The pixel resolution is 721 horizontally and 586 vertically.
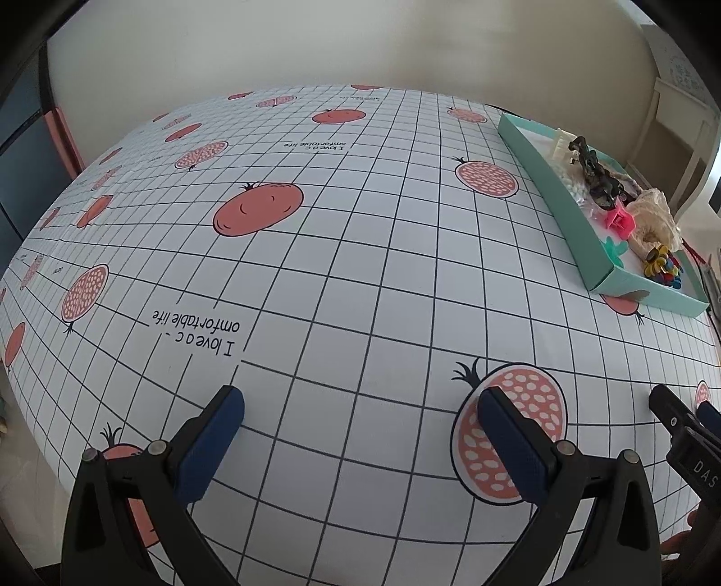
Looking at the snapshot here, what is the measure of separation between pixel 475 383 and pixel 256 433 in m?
0.10

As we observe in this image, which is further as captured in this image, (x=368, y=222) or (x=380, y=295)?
(x=368, y=222)

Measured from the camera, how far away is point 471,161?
23.3 cm

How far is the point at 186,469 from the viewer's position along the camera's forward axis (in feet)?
0.19

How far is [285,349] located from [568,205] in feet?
0.76

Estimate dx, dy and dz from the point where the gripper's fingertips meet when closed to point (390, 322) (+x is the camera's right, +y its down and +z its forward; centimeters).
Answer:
(1.5, -2.9, 0.5)

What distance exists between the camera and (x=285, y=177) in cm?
21.0

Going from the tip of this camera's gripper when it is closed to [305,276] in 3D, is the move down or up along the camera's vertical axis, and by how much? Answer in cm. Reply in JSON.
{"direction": "up", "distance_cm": 5.4}

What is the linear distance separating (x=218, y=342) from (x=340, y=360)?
0.06m

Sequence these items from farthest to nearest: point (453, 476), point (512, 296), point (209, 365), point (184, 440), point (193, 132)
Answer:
point (193, 132) > point (512, 296) > point (209, 365) > point (453, 476) > point (184, 440)

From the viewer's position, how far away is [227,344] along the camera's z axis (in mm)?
129

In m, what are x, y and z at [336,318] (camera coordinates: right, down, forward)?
(-0.011, 0.004, 0.137)

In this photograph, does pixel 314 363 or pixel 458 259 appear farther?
pixel 458 259

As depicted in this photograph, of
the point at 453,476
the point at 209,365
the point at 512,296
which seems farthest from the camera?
the point at 512,296

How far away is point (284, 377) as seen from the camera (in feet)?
0.39

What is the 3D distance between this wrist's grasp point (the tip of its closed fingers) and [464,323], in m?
0.06

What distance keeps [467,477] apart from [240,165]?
0.30 m

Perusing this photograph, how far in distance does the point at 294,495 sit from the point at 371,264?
0.406 ft

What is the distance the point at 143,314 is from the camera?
0.454ft

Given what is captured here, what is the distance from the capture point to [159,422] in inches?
4.11

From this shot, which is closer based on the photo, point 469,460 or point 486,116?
point 469,460

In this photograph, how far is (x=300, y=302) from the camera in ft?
0.47

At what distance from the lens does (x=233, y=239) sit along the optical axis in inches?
6.70

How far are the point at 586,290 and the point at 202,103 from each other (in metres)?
0.81

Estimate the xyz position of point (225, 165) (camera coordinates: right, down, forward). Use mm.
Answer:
(-139, -151, 235)

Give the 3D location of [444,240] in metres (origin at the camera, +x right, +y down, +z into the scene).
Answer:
(0.054, -0.045, 0.167)

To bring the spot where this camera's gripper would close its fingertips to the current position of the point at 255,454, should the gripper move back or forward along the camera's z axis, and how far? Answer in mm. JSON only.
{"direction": "back", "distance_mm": 30}
